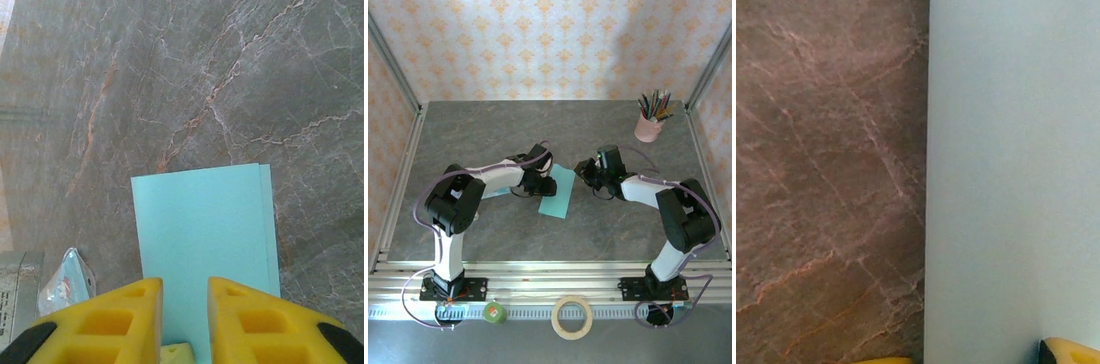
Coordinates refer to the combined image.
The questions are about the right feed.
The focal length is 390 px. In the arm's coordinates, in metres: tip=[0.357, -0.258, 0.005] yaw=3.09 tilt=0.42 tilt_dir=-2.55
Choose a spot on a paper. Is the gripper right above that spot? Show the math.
Paper: pixel (1088, 176)
Spot straight below the gripper: (969, 359)
Offset right in the picture ~ 0.030 m
Offset up in the picture ~ 0.043 m
Picture right, in the arm's axes = (cos(yaw), sin(yaw)) = (cos(3.09), sin(3.09)) = (-0.999, 0.052)
Picture up, in the arm's axes = (-sin(yaw), cos(yaw)) = (-0.052, -0.999)
Move = offset right * picture right + offset up * picture up = 0.030 * (-0.999, 0.052) + 0.043 * (-0.052, -0.999) = (-0.032, -0.041) m
Target = tip + move = (0.357, -0.258) + (-0.032, -0.041) = (0.325, -0.299) m
Length of the move = sqrt((-0.032)**2 + (-0.041)**2) = 0.052 m
Lined up (within 0.02 m)? 0.052 >= 0.02, so no
